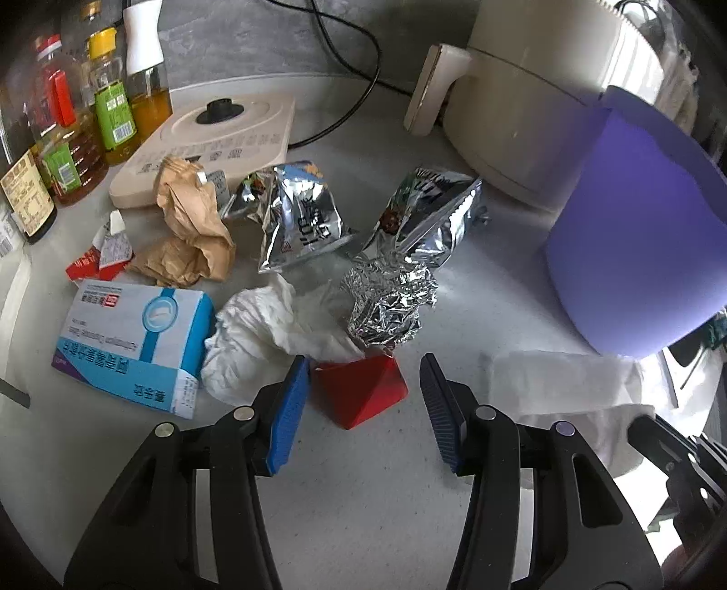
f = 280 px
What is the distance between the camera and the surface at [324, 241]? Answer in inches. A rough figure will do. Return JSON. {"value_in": 6}
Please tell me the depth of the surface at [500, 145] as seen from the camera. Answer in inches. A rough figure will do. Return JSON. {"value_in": 9}
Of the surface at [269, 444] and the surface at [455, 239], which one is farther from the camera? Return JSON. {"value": "surface at [455, 239]"}
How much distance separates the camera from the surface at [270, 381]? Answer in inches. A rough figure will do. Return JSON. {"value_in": 5}
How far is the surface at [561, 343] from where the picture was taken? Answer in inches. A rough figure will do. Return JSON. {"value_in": 6}
